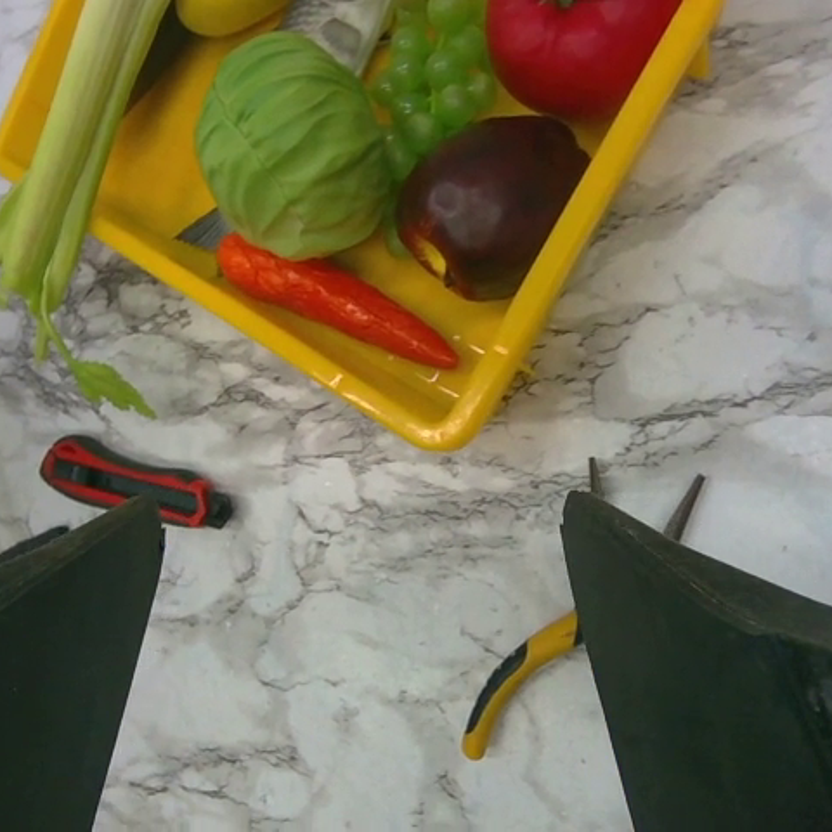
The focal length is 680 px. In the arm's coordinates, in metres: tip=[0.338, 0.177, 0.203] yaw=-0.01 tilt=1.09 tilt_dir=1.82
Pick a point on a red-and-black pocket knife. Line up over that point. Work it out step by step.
Red-and-black pocket knife: pixel (89, 472)
Spot straight below the gripper: (555, 517)
Error right in the picture ≈ -0.283 m
Error up in the picture ≈ 0.033 m
Picture right, in the arm's axes = (cos(yaw), sin(yaw)) = (cos(-0.01), sin(-0.01)) = (1.000, -0.010)
Picture up, in the arm's axes = (-sin(yaw), cos(yaw)) = (0.010, 1.000)
Move = error right × picture right + error up × picture up = -0.283 × (1.000, -0.010) + 0.033 × (0.010, 1.000) = (-0.283, 0.036) m
New position = tip + move = (0.338, 0.177) + (-0.283, 0.036) = (0.055, 0.213) m
Distance to move = √((-0.283)² + 0.036²) = 0.285 m
Lined up before the move (within 0.02 m)? 0.285 ≥ 0.02, so no
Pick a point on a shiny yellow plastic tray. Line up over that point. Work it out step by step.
Shiny yellow plastic tray: pixel (153, 191)
Spot straight below the gripper: (555, 517)
Error right in the picture ≈ -0.248 m
Error up in the picture ≈ 0.217 m
Picture right, in the arm's axes = (cos(yaw), sin(yaw)) = (cos(-0.01), sin(-0.01)) = (1.000, -0.010)
Picture up, in the arm's axes = (-sin(yaw), cos(yaw)) = (0.010, 1.000)
Move = error right × picture right + error up × picture up = -0.248 × (1.000, -0.010) + 0.217 × (0.010, 1.000) = (-0.246, 0.219) m
New position = tip + move = (0.338, 0.177) + (-0.246, 0.219) = (0.092, 0.396) m
Distance to move = √((-0.246)² + 0.219²) = 0.329 m
Lined up before the move (within 0.02 m)? 0.329 ≥ 0.02, so no
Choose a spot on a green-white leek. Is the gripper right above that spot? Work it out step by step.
Green-white leek: pixel (33, 233)
Spot straight below the gripper: (555, 517)
Error right in the picture ≈ -0.243 m
Error up in the picture ≈ 0.152 m
Picture right, in the arm's axes = (cos(yaw), sin(yaw)) = (cos(-0.01), sin(-0.01)) = (1.000, -0.010)
Picture up, in the arm's axes = (-sin(yaw), cos(yaw)) = (0.010, 1.000)
Move = error right × picture right + error up × picture up = -0.243 × (1.000, -0.010) + 0.152 × (0.010, 1.000) = (-0.241, 0.154) m
New position = tip + move = (0.338, 0.177) + (-0.241, 0.154) = (0.097, 0.331) m
Distance to move = √((-0.241)² + 0.154²) = 0.286 m
Lined up (within 0.02 m)? 0.286 ≥ 0.02, so no
